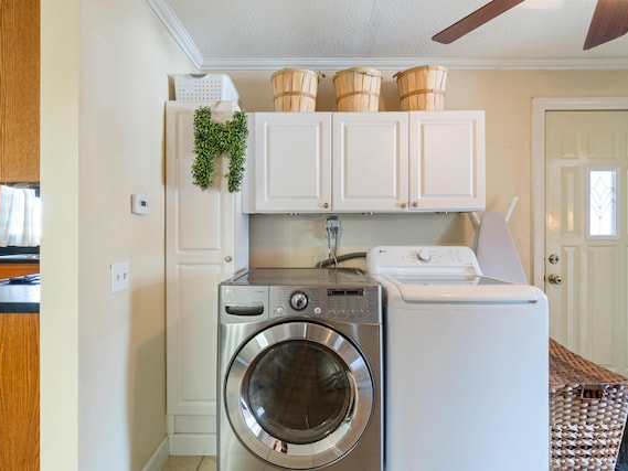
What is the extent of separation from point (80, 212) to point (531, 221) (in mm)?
2658

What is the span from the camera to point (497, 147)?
2349mm

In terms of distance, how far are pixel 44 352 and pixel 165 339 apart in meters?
0.71

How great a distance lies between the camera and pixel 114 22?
133 cm

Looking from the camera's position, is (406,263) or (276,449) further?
(406,263)

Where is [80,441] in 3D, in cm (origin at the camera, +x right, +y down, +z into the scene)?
(-82, 73, 113)

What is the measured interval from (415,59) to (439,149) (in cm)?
75

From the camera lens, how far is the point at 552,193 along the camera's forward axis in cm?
235

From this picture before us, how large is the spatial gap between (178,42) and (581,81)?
2754mm

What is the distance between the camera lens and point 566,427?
153 centimetres

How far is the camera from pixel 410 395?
54.0 inches

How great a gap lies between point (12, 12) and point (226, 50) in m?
1.18

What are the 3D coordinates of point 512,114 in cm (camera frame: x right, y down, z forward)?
(142, -87, 235)

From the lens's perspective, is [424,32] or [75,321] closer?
[75,321]

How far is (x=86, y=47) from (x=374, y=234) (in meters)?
1.84

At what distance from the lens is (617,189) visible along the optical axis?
7.66 ft

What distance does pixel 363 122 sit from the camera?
1982 mm

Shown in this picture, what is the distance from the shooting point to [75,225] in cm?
111

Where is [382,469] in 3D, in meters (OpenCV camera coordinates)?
(0.29, 1.00, 1.40)

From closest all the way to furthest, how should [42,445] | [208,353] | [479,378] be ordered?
[42,445] < [479,378] < [208,353]

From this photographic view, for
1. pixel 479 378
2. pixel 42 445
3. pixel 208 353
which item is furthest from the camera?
pixel 208 353

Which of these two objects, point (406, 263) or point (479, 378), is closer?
point (479, 378)

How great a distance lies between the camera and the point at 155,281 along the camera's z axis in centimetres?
168
